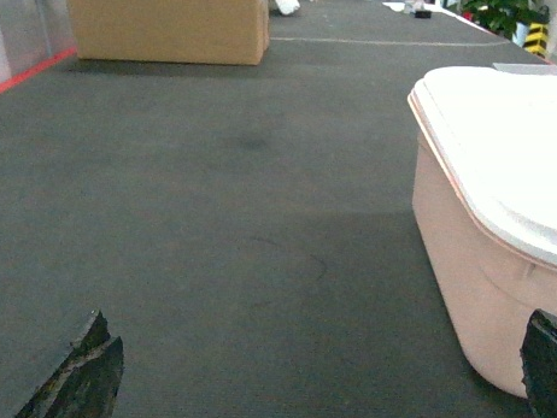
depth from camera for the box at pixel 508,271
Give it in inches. around 11.4 in
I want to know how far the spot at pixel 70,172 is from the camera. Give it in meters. around 0.665 m
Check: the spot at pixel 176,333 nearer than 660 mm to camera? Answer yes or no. yes
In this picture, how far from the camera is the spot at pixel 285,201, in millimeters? around 596 mm
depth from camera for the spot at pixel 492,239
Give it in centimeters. around 27.5 cm
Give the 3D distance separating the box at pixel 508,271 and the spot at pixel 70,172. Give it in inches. around 22.5 in
